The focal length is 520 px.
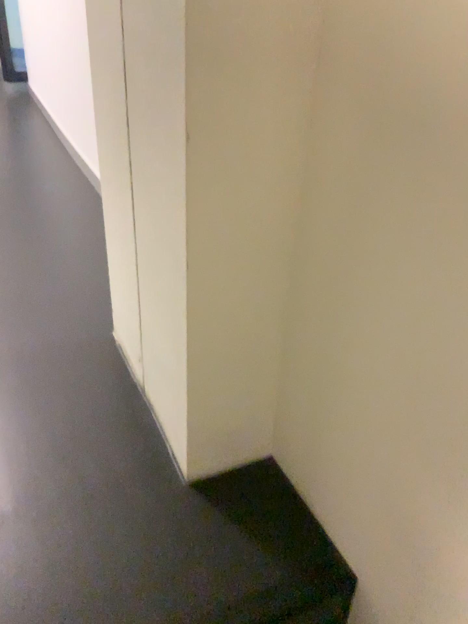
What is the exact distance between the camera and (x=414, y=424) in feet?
2.16

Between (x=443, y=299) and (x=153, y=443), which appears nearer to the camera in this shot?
(x=443, y=299)

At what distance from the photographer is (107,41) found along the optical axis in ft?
3.05

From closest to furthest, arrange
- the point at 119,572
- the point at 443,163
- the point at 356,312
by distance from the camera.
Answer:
1. the point at 443,163
2. the point at 356,312
3. the point at 119,572

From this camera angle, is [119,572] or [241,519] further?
[241,519]

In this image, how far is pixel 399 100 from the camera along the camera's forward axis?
0.58 meters

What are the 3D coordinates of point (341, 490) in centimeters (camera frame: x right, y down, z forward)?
(18, 30, 85)

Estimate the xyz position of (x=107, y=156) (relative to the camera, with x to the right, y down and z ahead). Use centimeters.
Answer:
(-25, -29, 103)

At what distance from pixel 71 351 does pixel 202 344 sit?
25.9 inches

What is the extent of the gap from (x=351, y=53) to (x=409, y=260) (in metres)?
0.26

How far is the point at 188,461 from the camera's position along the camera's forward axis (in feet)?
3.18

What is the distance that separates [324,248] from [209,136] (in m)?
0.23

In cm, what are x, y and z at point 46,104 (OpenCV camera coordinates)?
(-131, -141, 368)

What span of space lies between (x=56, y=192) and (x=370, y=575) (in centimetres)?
218

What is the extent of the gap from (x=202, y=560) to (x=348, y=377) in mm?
408

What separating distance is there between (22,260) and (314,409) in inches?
53.5

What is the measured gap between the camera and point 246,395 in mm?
952

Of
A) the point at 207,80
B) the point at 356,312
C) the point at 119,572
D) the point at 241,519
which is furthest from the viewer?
the point at 241,519

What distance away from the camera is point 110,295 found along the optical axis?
151cm

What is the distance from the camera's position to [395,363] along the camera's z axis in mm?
671

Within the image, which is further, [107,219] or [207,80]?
[107,219]

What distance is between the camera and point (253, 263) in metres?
0.82

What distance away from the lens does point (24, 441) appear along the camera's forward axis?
3.56ft
